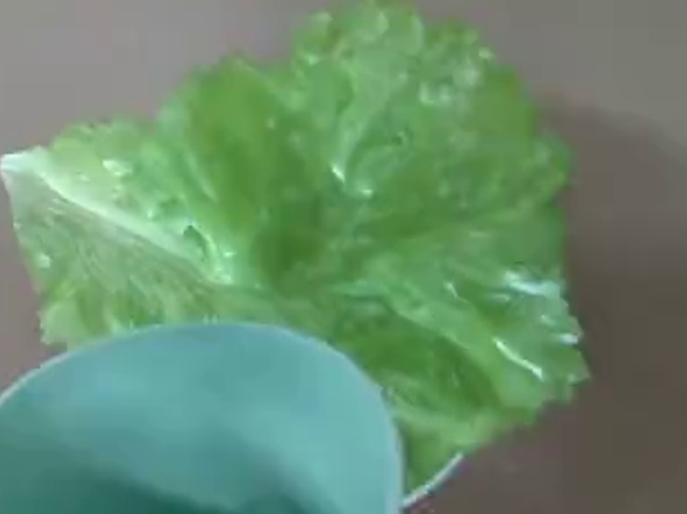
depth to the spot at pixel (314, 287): 8.4 inches
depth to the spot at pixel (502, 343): 7.2 inches
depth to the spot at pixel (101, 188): 9.0 inches
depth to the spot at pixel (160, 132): 8.3 inches
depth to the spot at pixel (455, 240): 7.2 inches
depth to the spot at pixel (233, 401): 5.7 inches
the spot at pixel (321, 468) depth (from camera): 5.7 inches
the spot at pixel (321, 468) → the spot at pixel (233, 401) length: 0.7 inches
